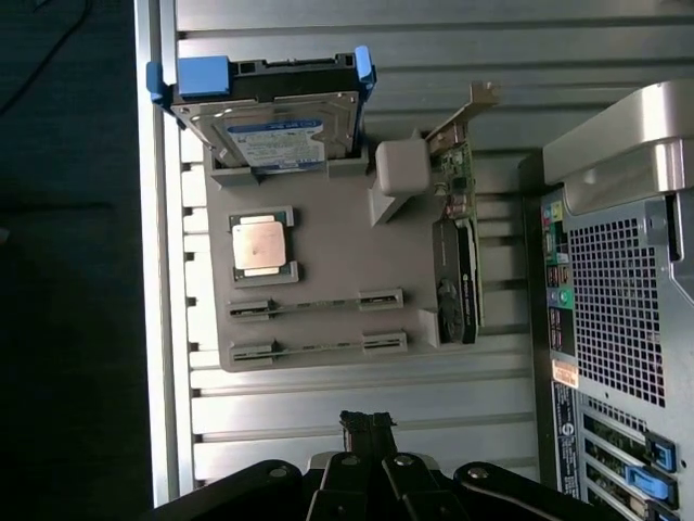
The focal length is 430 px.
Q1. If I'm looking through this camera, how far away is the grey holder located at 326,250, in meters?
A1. about 0.367 meters

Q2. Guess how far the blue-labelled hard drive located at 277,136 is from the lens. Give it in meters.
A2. about 0.274 meters

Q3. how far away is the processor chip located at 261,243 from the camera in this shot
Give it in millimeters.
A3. about 354 millimeters

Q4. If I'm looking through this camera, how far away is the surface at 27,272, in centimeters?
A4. about 119.9 centimeters

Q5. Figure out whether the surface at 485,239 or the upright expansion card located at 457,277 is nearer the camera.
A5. the upright expansion card located at 457,277

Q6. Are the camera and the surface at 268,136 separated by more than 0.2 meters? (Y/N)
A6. Y

